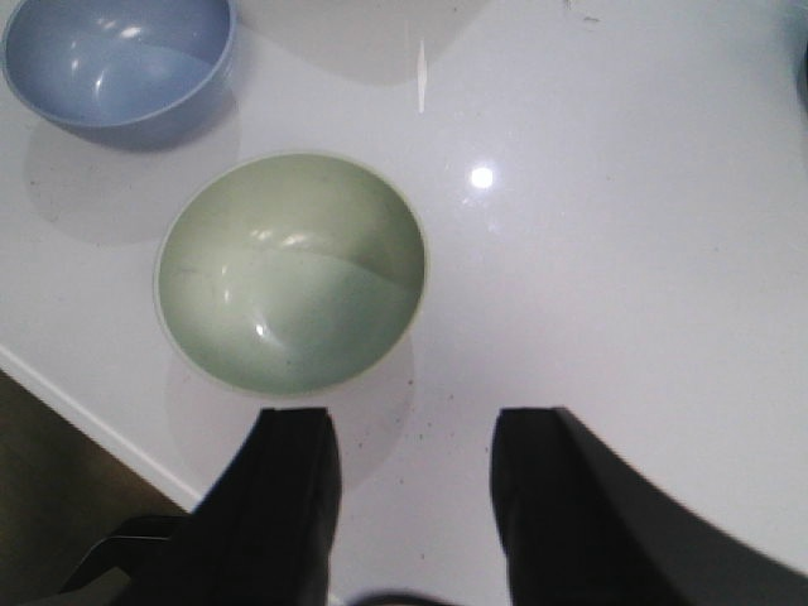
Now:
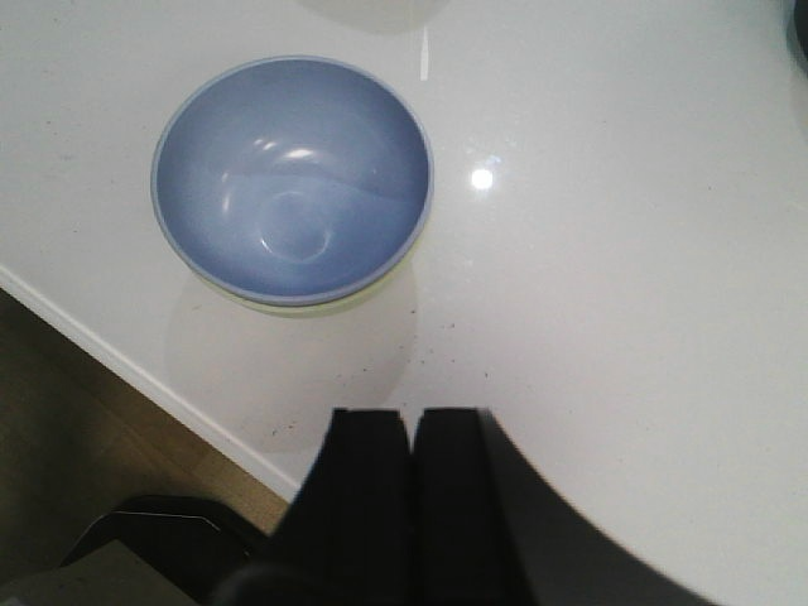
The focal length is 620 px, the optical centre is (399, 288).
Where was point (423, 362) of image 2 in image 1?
[421, 439]
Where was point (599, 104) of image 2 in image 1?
[601, 157]
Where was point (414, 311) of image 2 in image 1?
[412, 383]
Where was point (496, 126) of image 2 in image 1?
[496, 183]
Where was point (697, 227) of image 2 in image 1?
[704, 292]
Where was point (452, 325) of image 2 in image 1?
[451, 398]
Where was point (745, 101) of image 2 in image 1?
[753, 154]
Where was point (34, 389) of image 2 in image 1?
[32, 409]
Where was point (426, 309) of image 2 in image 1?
[424, 381]
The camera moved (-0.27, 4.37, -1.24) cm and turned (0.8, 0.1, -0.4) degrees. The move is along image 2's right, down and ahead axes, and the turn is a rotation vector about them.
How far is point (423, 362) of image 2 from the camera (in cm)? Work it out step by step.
In image 1: (421, 439)
Lens distortion: small
Corrected for the turn = (421, 439) rotated by (-0.8, -0.1, 0.4) degrees = (419, 448)
Disparity in y = 448 - 362 = 86 px
Pixels from centre = 448 - 288 = 160 px
Depth = (focal length * move down - pixels from centre * move ahead) / disparity = (620 * 4.37 - 160 * (-1.24)) / 86 = (2709.4 - (-198.4)) / 86 = 2907.8 / 86 = 33.8 cm
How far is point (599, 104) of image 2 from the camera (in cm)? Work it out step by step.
In image 1: (601, 157)
Lens distortion: small
Corrected for the turn = (601, 157) rotated by (-0.8, -0.1, 0.4) degrees = (600, 167)
Disparity in y = 167 - 104 = 63 px
Pixels from centre = 167 - 288 = -121 px
Depth = (focal length * move down - pixels from centre * move ahead) / disparity = (620 * 4.37 - (-121) * (-1.24)) / 63 = (2709.4 - 150.04) / 63 = 2559.36 / 63 = 40.6 cm
